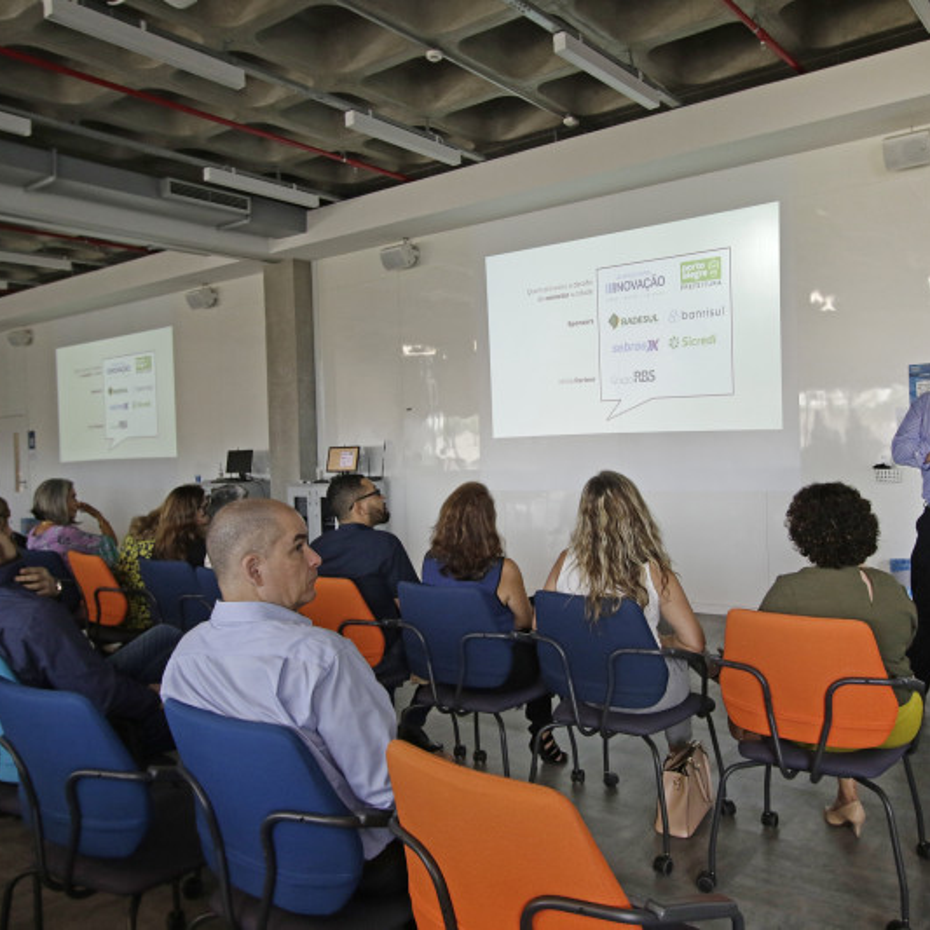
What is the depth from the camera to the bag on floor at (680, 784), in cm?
272.7
